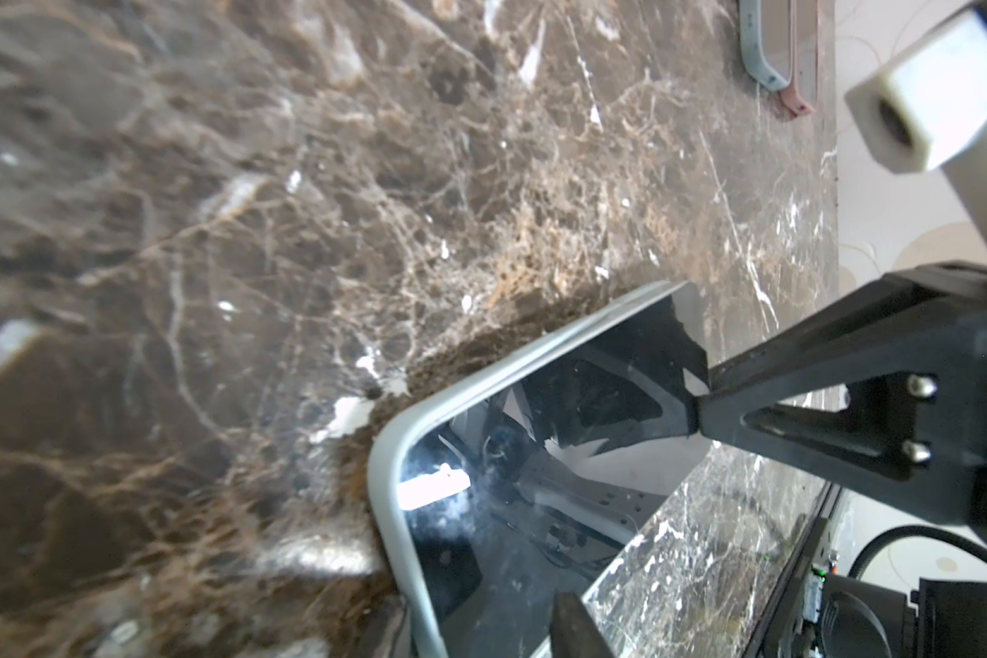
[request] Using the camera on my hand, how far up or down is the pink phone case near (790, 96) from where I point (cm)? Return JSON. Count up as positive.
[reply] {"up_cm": 12}
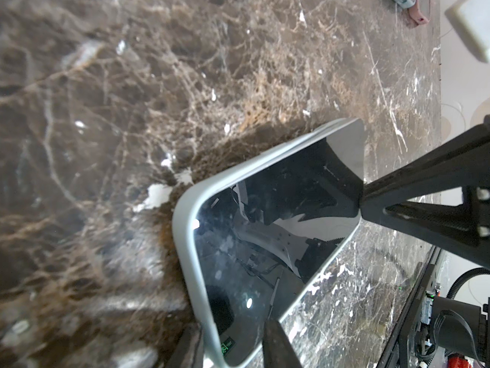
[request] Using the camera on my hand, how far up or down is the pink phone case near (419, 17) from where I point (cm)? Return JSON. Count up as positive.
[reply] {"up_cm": 13}
